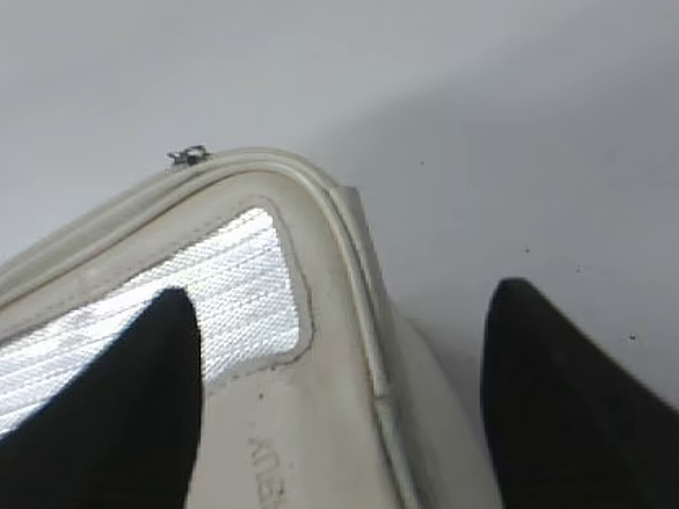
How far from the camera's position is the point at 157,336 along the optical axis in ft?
0.336

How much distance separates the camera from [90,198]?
426 mm

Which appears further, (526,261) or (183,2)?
(183,2)

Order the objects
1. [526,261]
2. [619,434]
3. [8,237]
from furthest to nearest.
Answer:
[8,237] > [526,261] > [619,434]

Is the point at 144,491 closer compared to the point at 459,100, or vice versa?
the point at 144,491

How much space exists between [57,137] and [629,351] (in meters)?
0.323

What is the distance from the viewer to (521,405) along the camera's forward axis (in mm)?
102

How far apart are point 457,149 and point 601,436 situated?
301 mm

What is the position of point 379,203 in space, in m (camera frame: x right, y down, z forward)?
(0.019, -0.024, 0.374)

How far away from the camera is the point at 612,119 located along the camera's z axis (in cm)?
34.5

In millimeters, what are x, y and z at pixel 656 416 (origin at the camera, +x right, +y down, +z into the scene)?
(33, 17, 84)

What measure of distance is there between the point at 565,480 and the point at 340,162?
1.018 ft

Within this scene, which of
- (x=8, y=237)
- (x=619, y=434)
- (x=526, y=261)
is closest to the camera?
(x=619, y=434)

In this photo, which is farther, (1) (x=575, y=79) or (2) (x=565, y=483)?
(1) (x=575, y=79)

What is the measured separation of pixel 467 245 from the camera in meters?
0.351

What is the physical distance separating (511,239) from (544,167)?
37 millimetres

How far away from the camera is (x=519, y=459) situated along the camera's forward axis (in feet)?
0.345

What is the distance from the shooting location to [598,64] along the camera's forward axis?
35.8 centimetres

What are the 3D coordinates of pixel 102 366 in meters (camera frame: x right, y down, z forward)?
(-0.028, 0.013, 0.096)

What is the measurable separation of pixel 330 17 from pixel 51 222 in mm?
185

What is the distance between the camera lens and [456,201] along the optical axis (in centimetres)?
36.2

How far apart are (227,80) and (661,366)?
0.261 m

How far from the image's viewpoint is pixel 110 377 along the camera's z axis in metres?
0.093
